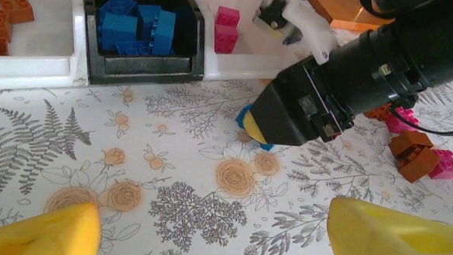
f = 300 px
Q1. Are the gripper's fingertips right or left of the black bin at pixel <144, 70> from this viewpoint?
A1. Right

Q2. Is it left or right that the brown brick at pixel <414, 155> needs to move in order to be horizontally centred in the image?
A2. Left

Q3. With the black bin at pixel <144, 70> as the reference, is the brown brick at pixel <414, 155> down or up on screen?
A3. Down

